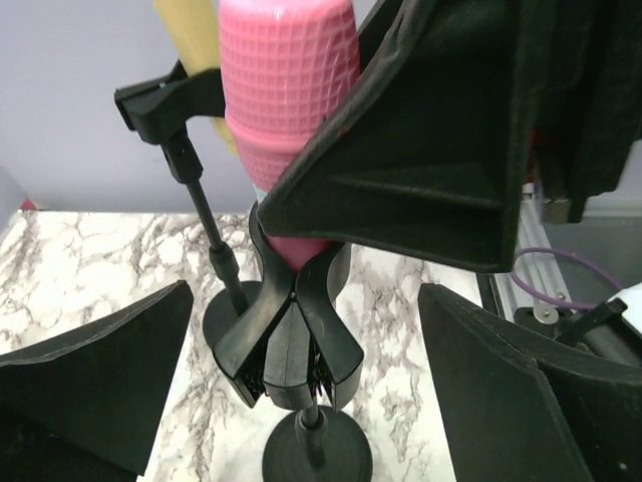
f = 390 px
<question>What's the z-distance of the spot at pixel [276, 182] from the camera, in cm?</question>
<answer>Approximately 13.0 centimetres.</answer>
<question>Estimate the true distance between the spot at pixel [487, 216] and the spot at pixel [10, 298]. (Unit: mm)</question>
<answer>Approximately 641 millimetres.</answer>
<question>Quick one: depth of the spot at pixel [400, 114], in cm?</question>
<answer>Approximately 9.2 centimetres.</answer>
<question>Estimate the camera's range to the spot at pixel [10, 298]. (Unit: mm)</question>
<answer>Approximately 531 millimetres.</answer>
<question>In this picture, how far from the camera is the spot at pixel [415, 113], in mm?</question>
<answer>Approximately 91 millimetres.</answer>
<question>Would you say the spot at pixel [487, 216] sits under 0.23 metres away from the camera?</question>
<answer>Yep.</answer>
